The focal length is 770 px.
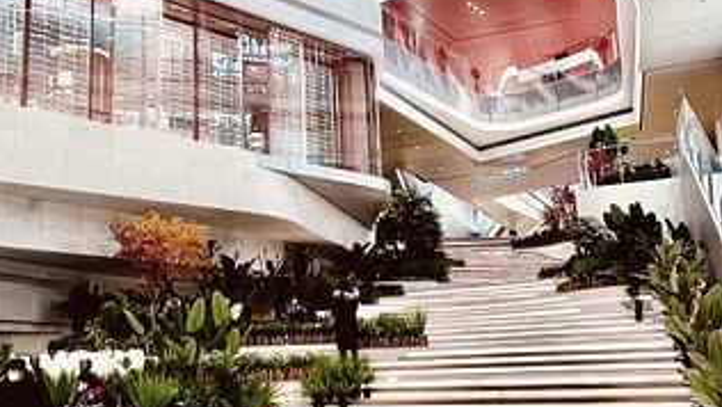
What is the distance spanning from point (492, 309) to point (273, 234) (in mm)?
4729

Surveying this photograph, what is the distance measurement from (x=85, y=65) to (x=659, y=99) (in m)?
16.2

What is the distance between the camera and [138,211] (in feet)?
41.1

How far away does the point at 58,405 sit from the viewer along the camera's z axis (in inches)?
299

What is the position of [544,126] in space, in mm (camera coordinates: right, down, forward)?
(5668, -2361, 23976)

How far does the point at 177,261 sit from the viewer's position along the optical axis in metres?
11.2

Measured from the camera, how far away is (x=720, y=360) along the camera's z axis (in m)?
5.68

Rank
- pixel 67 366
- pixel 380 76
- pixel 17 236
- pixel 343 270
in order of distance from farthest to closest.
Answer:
pixel 380 76 > pixel 343 270 > pixel 17 236 > pixel 67 366

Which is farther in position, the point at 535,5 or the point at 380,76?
the point at 535,5

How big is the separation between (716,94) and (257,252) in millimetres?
13901

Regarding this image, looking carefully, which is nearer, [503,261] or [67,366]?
[67,366]

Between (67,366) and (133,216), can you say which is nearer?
(67,366)

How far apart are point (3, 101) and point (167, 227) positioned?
9.36 feet

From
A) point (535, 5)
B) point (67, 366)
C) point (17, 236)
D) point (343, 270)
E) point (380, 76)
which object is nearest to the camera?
point (67, 366)

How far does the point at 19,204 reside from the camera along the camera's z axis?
35.8 feet

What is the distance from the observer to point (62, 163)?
35.3 feet

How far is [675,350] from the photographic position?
29.1ft

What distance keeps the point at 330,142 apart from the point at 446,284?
393cm

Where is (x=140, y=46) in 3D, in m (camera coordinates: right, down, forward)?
(-3.67, -2.60, 12.63)

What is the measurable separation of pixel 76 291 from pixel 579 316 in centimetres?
766

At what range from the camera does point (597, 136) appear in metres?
18.4

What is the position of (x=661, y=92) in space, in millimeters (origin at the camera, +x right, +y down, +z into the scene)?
(8191, -3022, 21315)

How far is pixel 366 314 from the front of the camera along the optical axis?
13.4 meters
